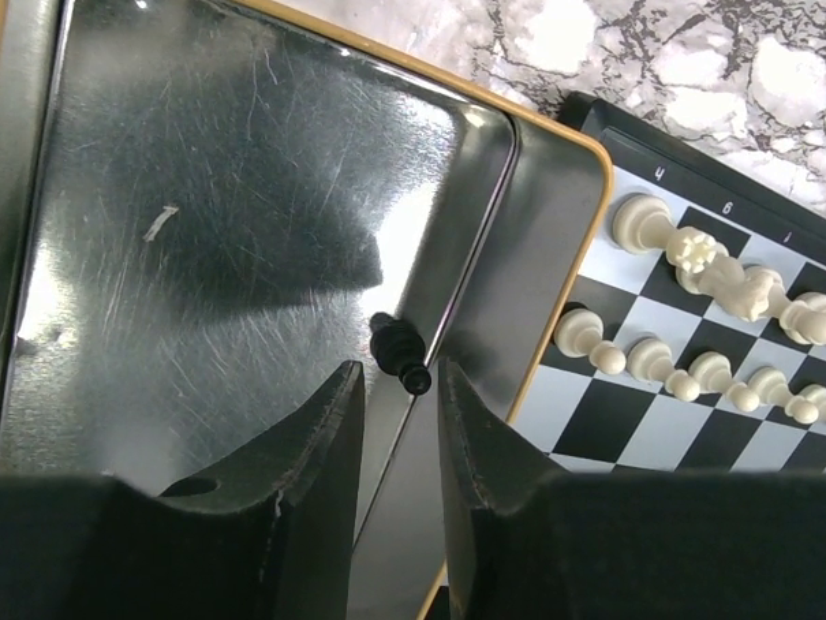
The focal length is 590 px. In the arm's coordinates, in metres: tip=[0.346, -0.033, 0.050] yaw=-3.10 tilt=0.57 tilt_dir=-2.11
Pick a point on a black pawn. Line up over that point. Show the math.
Black pawn: at (396, 343)
Going straight down, the gripper lands at: (373, 330)
Offset right in the image ≈ 0.005 m
Offset up in the image ≈ -0.001 m
Image right, in the arm's axes = (cos(yaw), sin(yaw)) = (cos(-3.10), sin(-3.10)) = (-0.999, -0.042)
Image up, in the arm's axes = (-sin(yaw), cos(yaw)) = (0.042, -0.999)
Move = offset right × image right + offset up × image up = 0.005 × (-0.999, -0.042) + (-0.001) × (0.042, -0.999) = (-0.005, 0.001) m
Goal = tip + move = (0.346, -0.033) + (-0.005, 0.001) = (0.341, -0.032) m
Distance to move = √((-0.005)² + 0.001²) = 0.005 m
Already lined up (within 0.02 m)? 0.005 < 0.02, so yes
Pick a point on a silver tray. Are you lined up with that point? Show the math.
Silver tray: at (243, 183)
Going straight down, the gripper lands at: (373, 330)
Offset right in the image ≈ -0.030 m
Offset up in the image ≈ 0.044 m
Image right, in the arm's axes = (cos(yaw), sin(yaw)) = (cos(-3.10), sin(-3.10)) = (-0.999, -0.042)
Image up, in the arm's axes = (-sin(yaw), cos(yaw)) = (0.042, -0.999)
Move = offset right × image right + offset up × image up = -0.030 × (-0.999, -0.042) + 0.044 × (0.042, -0.999) = (0.032, -0.043) m
Goal = tip + move = (0.346, -0.033) + (0.032, -0.043) = (0.378, -0.076) m
Distance to move = √(0.032² + (-0.043)²) = 0.054 m
Lined up (within 0.02 m)? 0.054 ≥ 0.02, so no
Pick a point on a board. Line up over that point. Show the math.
Board: at (605, 422)
Going straight down, the gripper lands at: (373, 330)
Offset right in the image ≈ 0.082 m
Offset up in the image ≈ -0.046 m
Image right, in the arm's axes = (cos(yaw), sin(yaw)) = (cos(-3.10), sin(-3.10)) = (-0.999, -0.042)
Image up, in the arm's axes = (-sin(yaw), cos(yaw)) = (0.042, -0.999)
Move = offset right × image right + offset up × image up = 0.082 × (-0.999, -0.042) + (-0.046) × (0.042, -0.999) = (-0.084, 0.043) m
Goal = tip + move = (0.346, -0.033) + (-0.084, 0.043) = (0.262, 0.010) m
Distance to move = √((-0.084)² + 0.043²) = 0.094 m
Already lined up (within 0.02 m)? 0.094 ≥ 0.02, so no
